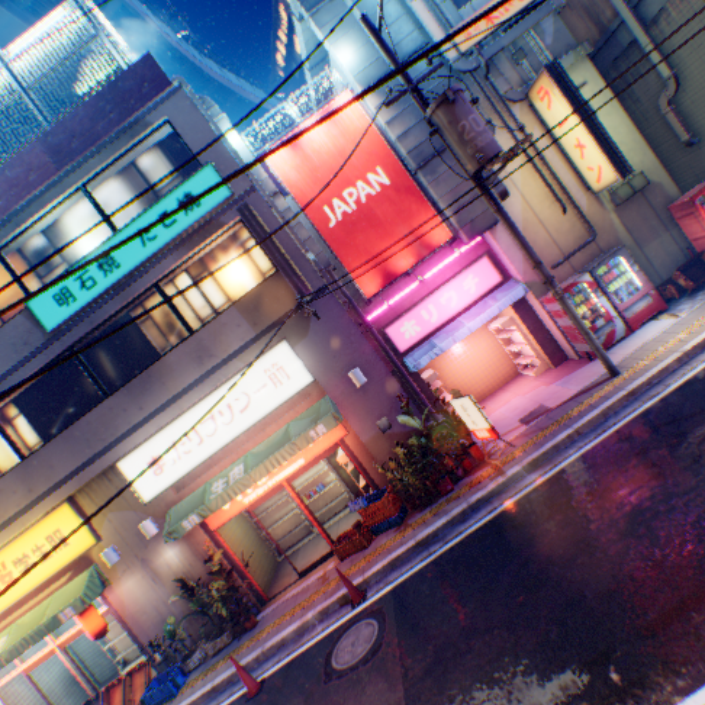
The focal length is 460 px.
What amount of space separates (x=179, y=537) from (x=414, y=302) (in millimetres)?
8897

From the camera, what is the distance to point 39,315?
11.7 metres

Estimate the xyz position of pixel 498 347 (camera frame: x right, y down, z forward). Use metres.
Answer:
(5.01, -0.17, 15.84)

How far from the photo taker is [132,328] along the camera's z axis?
40.7 ft

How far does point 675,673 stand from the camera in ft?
14.4

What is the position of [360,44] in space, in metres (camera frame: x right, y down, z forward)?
(0.22, -8.33, 12.71)

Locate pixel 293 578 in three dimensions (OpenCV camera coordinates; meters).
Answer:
(-1.60, 6.18, 12.61)

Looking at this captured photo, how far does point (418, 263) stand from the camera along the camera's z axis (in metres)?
13.1

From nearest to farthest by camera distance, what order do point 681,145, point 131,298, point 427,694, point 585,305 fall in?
point 427,694 → point 131,298 → point 585,305 → point 681,145

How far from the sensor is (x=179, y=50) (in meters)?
28.6

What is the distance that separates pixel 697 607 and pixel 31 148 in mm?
15444

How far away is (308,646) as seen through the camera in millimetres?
9348

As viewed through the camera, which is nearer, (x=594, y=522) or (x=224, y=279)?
(x=594, y=522)

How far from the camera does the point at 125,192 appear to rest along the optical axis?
12249 millimetres

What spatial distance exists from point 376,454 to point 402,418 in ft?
3.79

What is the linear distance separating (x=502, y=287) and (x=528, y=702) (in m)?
10.6

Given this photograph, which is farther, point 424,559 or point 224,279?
point 224,279

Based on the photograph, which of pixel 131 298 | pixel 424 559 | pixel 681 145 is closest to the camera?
pixel 424 559

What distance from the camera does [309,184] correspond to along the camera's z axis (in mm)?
13089

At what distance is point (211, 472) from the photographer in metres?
12.1

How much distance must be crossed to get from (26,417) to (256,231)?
812 cm

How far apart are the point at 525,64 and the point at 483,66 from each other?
1418 millimetres
